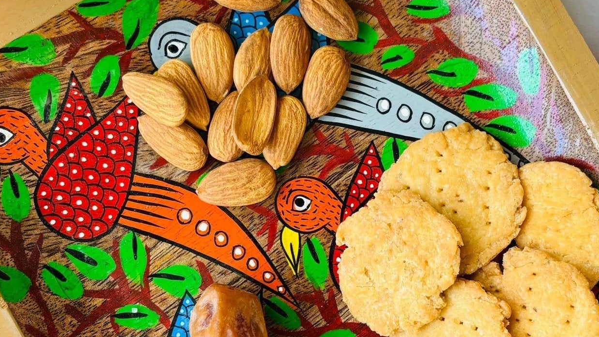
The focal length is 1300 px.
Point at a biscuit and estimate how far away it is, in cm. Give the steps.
Pixel: (465, 187)
Endpoints: (419, 140), (510, 241)
Size in the image = sqrt((510 - 419)**2 + (241 - 140)**2) = 136 px
Actual size ~ 3.9 cm
Depth = focal length * actual size / size in the image = 1300 * 3.9 / 136 = 37.3 cm
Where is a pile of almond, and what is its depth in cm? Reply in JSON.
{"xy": [246, 89], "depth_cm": 37.7}
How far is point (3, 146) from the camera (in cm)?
37.2
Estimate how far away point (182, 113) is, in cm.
37.1
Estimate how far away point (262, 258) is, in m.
0.386
